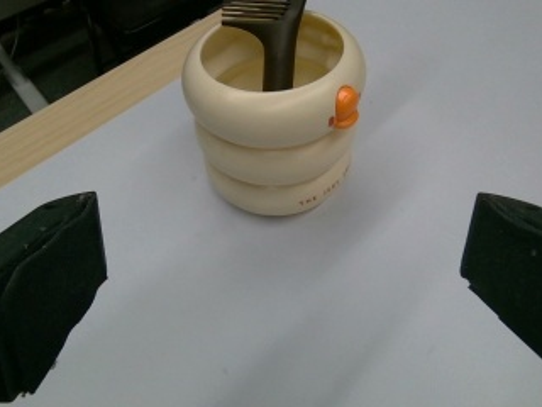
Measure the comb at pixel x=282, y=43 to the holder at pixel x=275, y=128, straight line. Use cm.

It's about 6.1 centimetres.

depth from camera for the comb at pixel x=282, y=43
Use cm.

Approximately 21.1 centimetres.

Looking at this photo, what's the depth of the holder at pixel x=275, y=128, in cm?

It's about 18.2 centimetres away.

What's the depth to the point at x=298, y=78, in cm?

25.8 centimetres or so.

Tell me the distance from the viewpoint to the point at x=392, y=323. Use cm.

Roughly 21.0 centimetres from the viewpoint.

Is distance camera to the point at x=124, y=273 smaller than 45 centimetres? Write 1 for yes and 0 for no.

1

